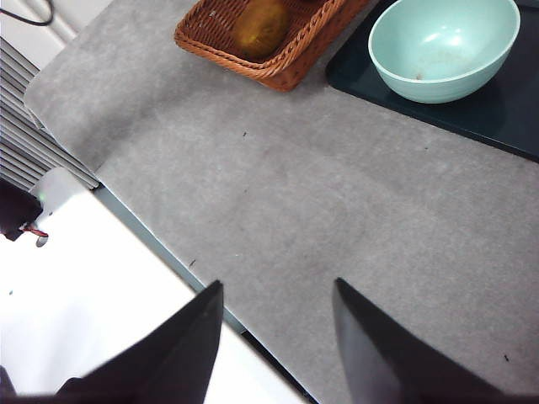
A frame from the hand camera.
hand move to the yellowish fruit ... Left 0.019 metres, up 0.099 metres, forward 0.374 metres
